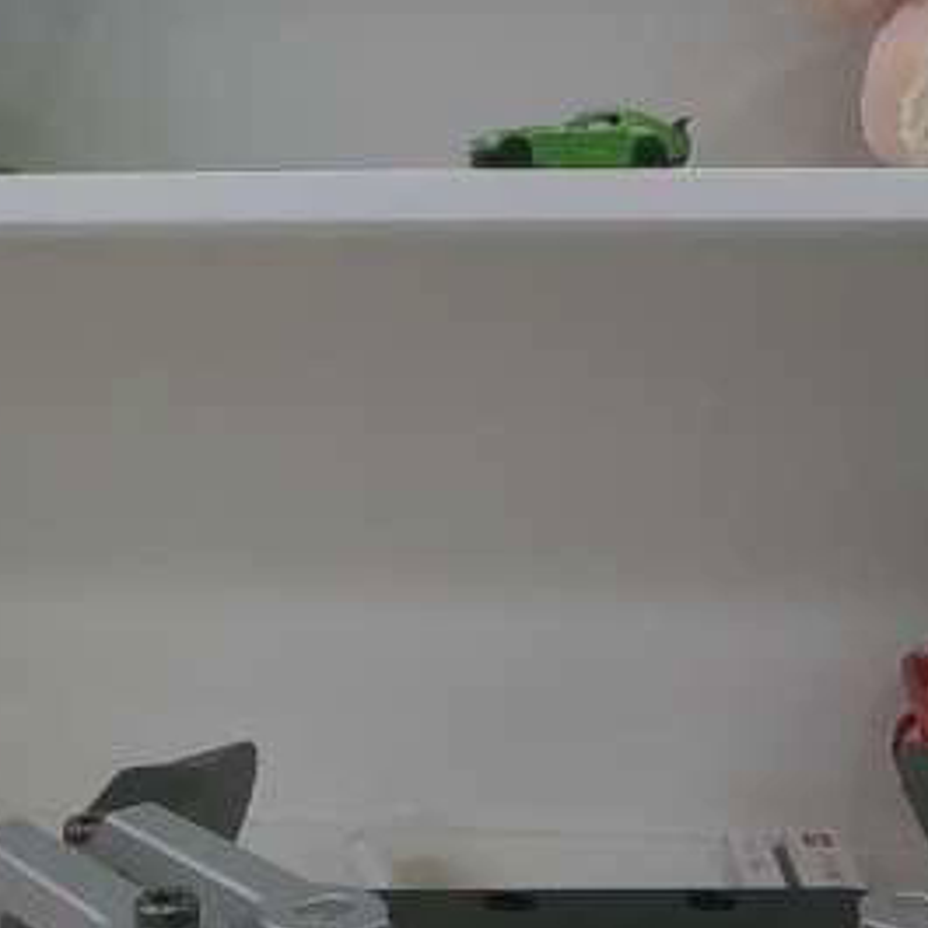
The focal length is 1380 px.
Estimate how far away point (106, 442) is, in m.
0.761
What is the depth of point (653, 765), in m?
0.757
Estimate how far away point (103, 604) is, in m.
0.773
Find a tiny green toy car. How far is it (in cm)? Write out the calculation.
Pixel: (611, 138)
Edge pixels: (481, 138), (688, 138)
Apparent size = 688 − 481 = 207 px
Real size ≈ 7.6 cm
Depth = focal length × real size ÷ apparent size = 1380 × 7.6 ÷ 207 = 50.7 cm
